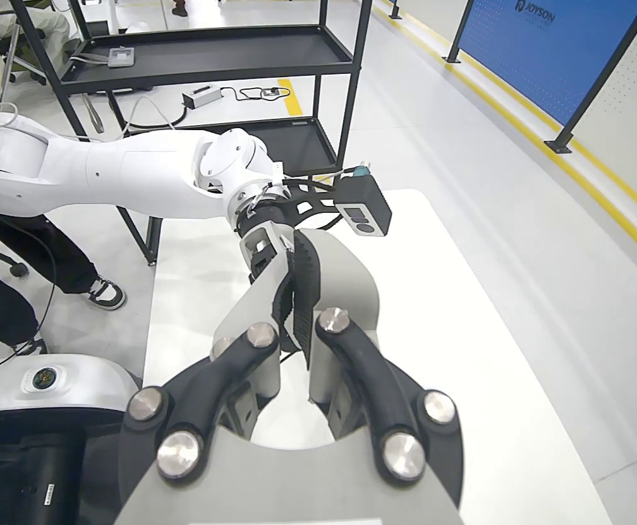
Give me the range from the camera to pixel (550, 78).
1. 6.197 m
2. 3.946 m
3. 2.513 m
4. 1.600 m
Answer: 4
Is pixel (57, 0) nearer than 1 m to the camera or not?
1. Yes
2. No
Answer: 2
